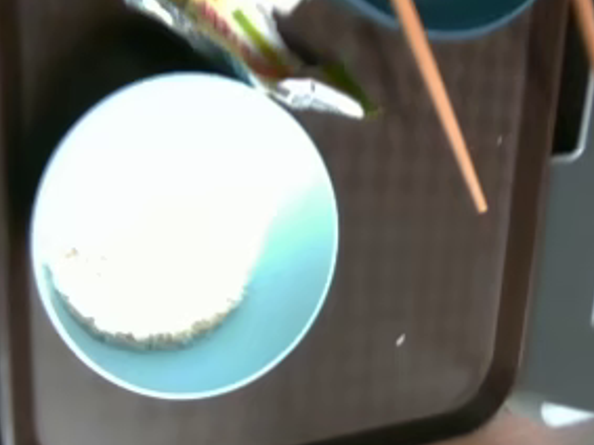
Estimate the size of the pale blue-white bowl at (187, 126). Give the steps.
Physical size: about 12.5 cm
Edges: (183, 74), (183, 397)
Apparent size = 397 - 74 = 323 px
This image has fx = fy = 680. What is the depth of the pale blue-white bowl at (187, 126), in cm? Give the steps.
Distance from the camera = focal length * physical size / apparent size = 680 * 12.5 / 323 = 26.3 cm
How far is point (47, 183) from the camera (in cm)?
23.3
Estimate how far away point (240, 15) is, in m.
0.27
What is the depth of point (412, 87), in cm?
35.4
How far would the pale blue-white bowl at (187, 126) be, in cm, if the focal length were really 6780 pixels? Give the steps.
Distance from the camera = focal length * physical size / apparent size = 6780 * 12.5 / 323 = 262.4 cm
